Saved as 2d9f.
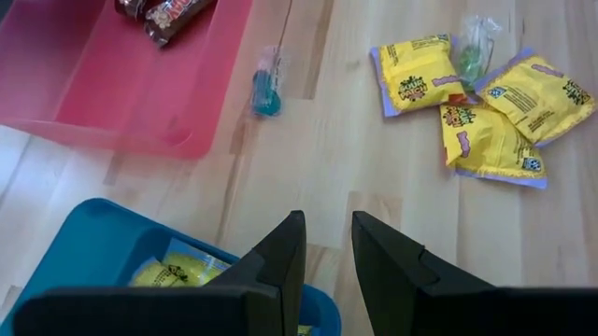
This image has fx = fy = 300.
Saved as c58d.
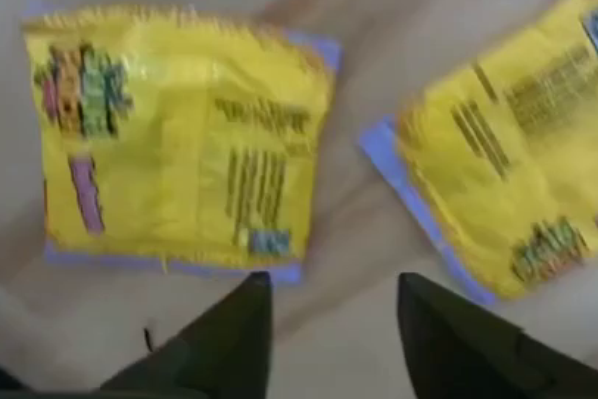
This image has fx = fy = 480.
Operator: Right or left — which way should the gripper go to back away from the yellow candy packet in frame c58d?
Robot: right
